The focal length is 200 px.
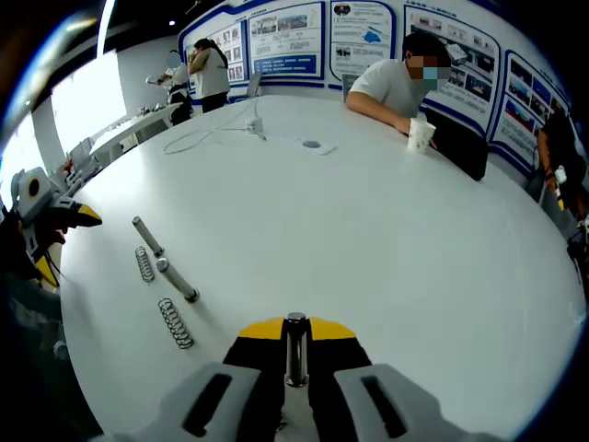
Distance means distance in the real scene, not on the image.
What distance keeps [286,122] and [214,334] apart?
550mm

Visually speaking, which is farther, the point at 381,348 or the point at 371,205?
the point at 371,205

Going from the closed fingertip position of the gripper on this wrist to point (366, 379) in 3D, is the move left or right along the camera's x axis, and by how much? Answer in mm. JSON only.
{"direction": "right", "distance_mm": 19}

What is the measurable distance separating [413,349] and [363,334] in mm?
53

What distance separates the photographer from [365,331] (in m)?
0.14

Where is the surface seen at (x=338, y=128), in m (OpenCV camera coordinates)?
(0.113, -0.277, 0.486)

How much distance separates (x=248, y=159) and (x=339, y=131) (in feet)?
0.89

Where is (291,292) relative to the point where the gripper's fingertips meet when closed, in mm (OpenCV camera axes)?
(-10, -2, 45)

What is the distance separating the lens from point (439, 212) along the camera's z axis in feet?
0.81

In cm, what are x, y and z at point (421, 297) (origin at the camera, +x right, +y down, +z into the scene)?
(12.6, 7.2, 15.9)

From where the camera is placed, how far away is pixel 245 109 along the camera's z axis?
0.70 metres

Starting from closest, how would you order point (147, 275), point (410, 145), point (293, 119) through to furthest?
point (147, 275)
point (410, 145)
point (293, 119)

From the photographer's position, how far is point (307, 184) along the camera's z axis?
28.6 cm

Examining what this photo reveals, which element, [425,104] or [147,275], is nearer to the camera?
[147,275]

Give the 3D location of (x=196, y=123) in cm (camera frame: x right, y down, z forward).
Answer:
(-39.8, -40.6, 60.8)

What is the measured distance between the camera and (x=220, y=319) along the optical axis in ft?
0.49

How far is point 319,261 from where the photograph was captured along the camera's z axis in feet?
0.64

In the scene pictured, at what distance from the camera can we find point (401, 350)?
126 millimetres

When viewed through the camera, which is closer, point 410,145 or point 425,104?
point 410,145

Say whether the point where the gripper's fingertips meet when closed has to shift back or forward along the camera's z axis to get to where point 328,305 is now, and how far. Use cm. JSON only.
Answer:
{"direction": "forward", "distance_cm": 3.6}

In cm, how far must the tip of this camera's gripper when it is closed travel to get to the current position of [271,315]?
4.2

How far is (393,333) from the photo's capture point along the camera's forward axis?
138mm

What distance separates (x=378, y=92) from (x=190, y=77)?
4.38 meters

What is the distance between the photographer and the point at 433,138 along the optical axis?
0.43 metres

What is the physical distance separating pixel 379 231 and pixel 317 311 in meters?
0.12

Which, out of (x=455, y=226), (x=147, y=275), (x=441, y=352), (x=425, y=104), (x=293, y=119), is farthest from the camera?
(x=425, y=104)

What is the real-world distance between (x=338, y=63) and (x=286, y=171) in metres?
2.06
